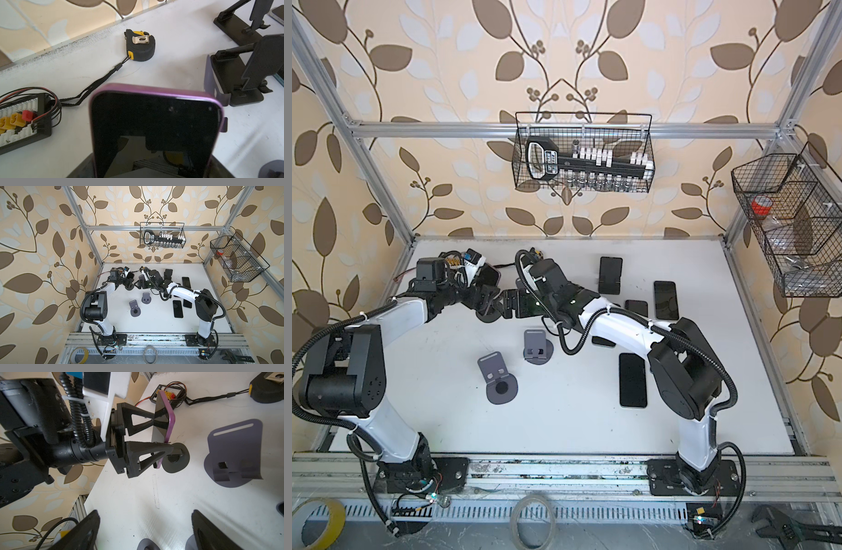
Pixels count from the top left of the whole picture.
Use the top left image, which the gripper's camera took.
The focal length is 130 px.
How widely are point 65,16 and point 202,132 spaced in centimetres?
35.4

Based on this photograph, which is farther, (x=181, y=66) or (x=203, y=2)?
(x=203, y=2)

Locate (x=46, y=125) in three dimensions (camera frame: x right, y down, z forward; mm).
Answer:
(-146, 52, 208)

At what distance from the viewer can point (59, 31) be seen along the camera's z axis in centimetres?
31.3

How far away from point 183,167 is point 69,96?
0.769 ft

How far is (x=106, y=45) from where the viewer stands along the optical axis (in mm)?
302

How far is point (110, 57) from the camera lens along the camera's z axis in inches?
11.25

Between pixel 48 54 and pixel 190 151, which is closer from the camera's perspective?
pixel 190 151

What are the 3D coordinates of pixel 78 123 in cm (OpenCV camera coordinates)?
(-10.6, 5.5, 22.3)

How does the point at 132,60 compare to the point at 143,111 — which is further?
the point at 132,60

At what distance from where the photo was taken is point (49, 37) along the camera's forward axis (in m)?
0.310

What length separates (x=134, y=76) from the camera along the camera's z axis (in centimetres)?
26.2

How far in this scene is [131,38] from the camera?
26.7 cm

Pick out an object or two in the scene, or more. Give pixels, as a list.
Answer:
- phone [153,132]

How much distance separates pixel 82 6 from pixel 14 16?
0.121 metres

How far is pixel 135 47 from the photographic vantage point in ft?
0.838

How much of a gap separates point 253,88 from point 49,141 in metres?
0.359

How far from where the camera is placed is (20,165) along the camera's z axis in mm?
198
